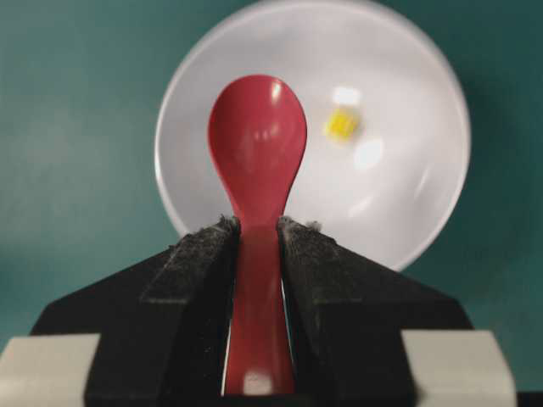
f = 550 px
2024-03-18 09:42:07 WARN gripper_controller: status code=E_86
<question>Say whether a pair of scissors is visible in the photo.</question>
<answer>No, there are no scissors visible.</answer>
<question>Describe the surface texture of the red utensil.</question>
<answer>Its surface looks smooth and shiny, with small bright reflections.</answer>
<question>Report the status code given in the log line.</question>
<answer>E_86</answer>
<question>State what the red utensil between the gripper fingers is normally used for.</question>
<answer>It is a spoon, normally used for scooping, stirring or eating food.</answer>
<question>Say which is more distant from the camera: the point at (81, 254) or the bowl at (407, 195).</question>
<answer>the point at (81, 254)</answer>
